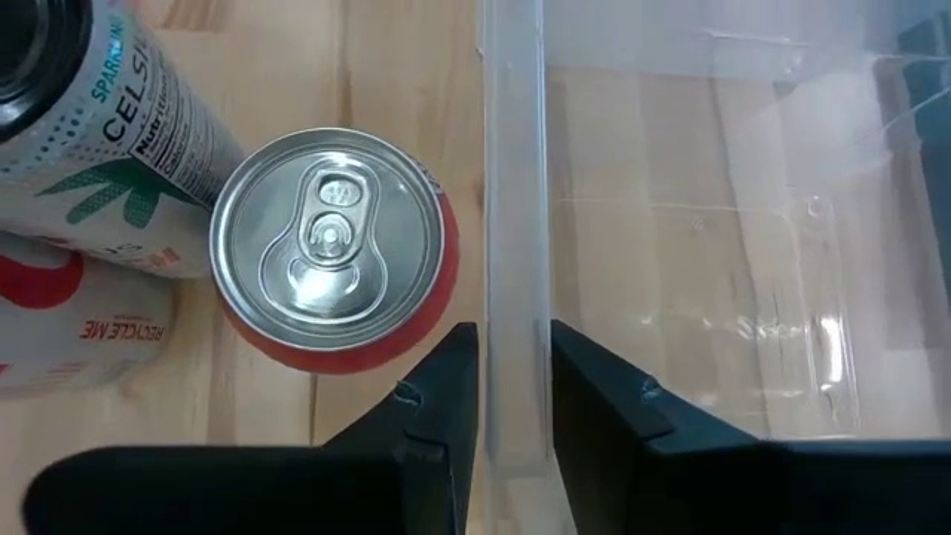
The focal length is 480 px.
**will need to grip the can @ (335, 235), how wide is it
Measure in centimeters. Digits only.**
5.8

**Work out how far the can @ (335, 235) is from the camera's viewpoint. Measure in centimeters. Digits only.**
11.3

